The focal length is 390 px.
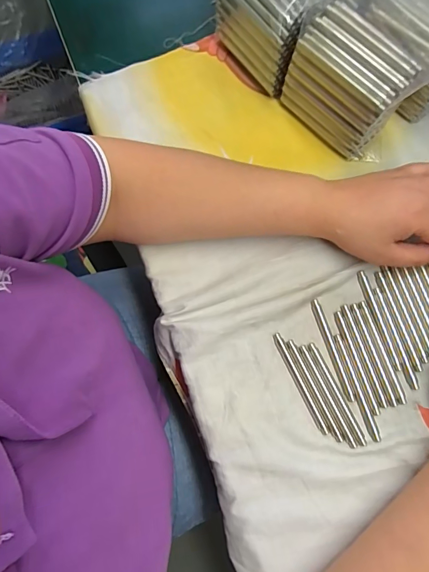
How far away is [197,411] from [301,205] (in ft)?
0.653

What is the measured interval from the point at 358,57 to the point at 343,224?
137mm

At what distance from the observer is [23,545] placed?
0.580ft

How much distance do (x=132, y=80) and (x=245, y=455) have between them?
38.5cm

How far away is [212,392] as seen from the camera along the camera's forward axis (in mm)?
342

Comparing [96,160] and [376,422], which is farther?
[376,422]

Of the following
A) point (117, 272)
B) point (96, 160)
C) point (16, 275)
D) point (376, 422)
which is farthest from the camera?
point (117, 272)

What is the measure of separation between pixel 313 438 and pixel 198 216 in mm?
214

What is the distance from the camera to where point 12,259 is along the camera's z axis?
24.7 cm

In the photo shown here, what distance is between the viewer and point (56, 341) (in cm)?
26.8

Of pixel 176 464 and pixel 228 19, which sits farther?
pixel 176 464

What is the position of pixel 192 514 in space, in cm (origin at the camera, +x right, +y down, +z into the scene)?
(-2.7, 28.2, 47.9)

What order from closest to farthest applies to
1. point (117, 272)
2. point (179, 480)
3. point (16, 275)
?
point (16, 275) < point (179, 480) < point (117, 272)

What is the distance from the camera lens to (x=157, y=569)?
9.97 inches

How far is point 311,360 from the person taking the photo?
13.58 inches

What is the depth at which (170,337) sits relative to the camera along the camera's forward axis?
0.360 m

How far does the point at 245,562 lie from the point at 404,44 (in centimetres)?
45.2

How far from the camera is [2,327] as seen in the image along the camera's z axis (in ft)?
0.765

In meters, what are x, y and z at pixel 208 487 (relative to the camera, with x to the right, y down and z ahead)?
(-0.008, 0.258, 0.496)

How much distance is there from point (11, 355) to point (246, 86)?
13.70 inches

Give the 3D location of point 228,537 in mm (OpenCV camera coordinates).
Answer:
(12, 217, 335)

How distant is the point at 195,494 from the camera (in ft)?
1.579

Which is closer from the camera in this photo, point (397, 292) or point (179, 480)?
point (397, 292)
